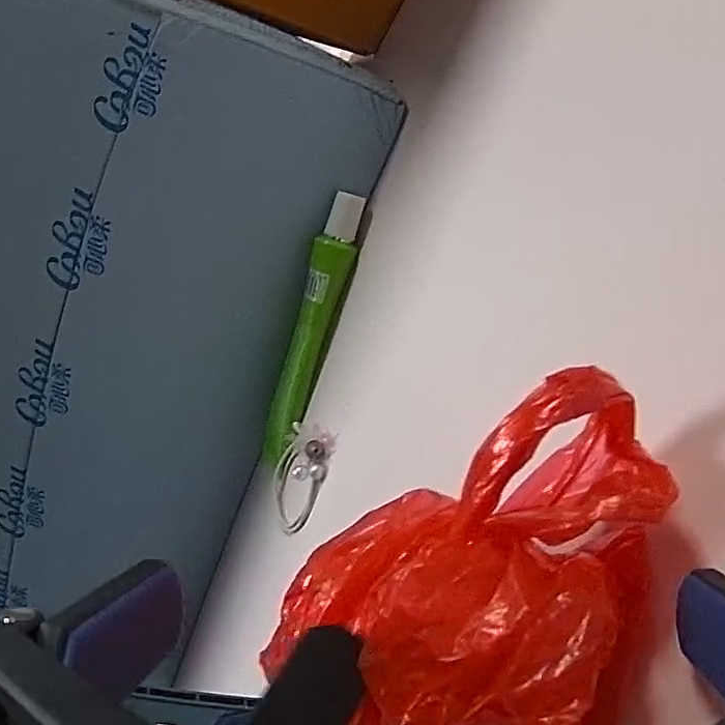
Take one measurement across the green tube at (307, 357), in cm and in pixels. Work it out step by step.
Actual size ≈ 13.8 cm
Edges: (283, 453), (349, 194)
Size in the image = √((349 - 283)² + (453 - 194)²) = 267 px
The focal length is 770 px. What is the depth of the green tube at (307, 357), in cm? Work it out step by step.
Distance = focal length × actual size / size in the image = 770 × 13.8 / 267 = 39.8 cm
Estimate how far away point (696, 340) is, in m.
0.174
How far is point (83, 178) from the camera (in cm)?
33.7
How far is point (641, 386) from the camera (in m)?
0.187
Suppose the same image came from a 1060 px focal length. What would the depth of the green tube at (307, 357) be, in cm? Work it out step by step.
Distance = focal length × actual size / size in the image = 1060 × 13.8 / 267 = 54.8 cm
